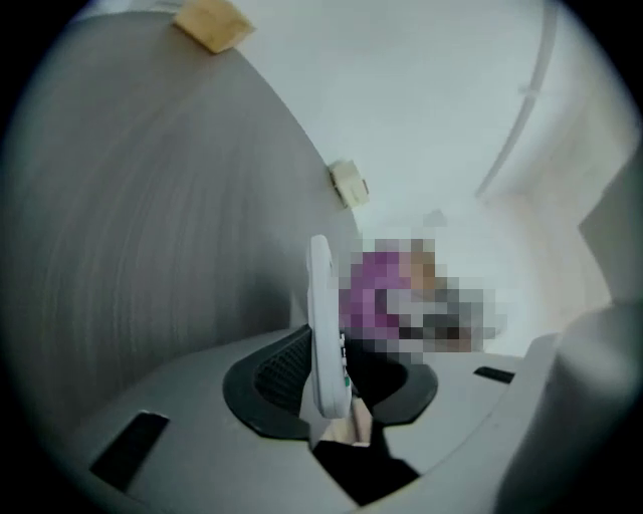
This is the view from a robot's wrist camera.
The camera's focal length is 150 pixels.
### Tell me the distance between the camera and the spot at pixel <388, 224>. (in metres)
1.395

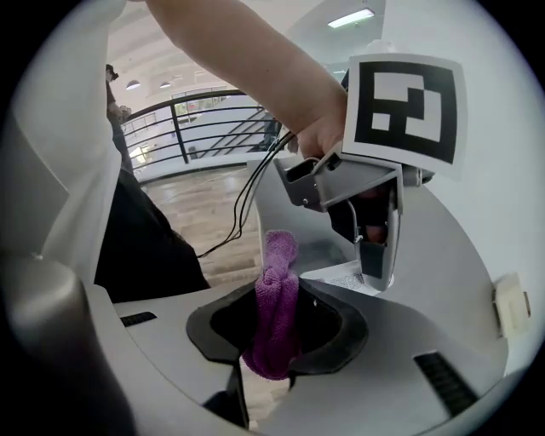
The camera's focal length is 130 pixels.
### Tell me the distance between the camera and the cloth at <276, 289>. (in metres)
0.064

